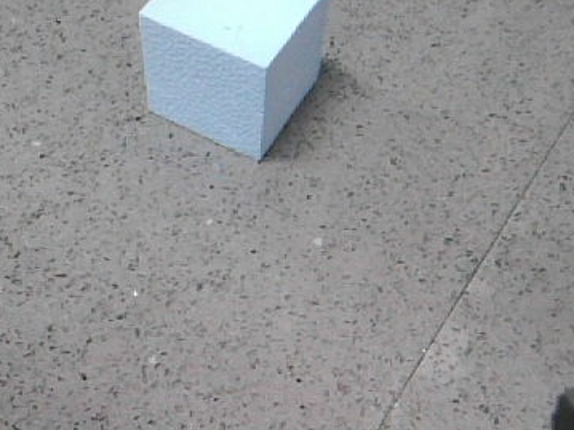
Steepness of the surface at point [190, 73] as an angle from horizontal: 89 degrees
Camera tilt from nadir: 35 degrees
